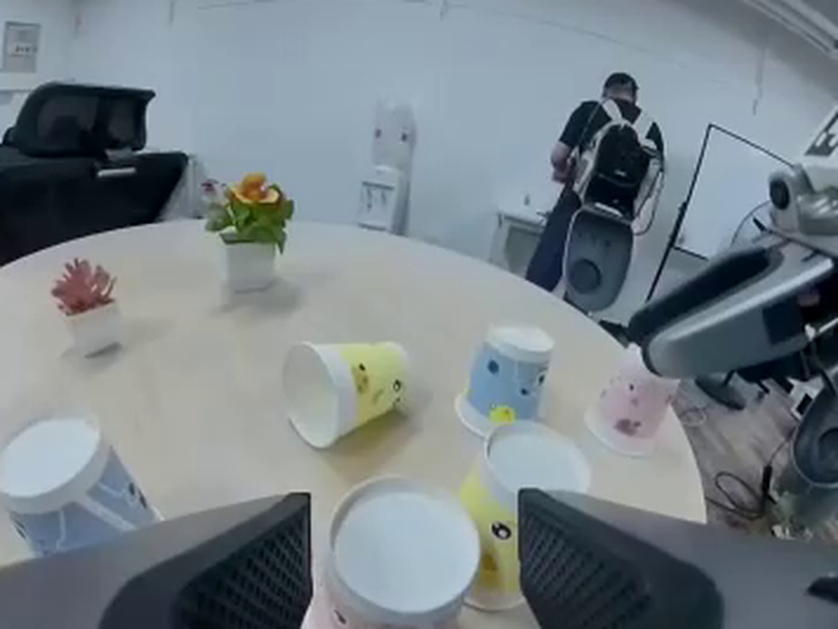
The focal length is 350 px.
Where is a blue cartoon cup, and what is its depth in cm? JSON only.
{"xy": [509, 368], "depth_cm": 26.2}
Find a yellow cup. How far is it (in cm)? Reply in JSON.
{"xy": [337, 389], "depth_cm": 21.6}
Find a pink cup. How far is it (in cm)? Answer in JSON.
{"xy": [629, 408], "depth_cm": 27.8}
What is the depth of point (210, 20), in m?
2.29
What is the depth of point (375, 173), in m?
2.42
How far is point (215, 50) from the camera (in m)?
2.39
